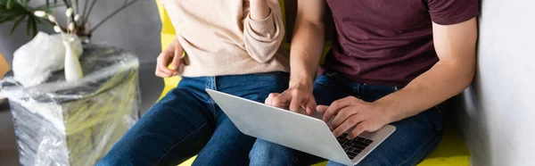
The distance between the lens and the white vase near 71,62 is 3.28m.
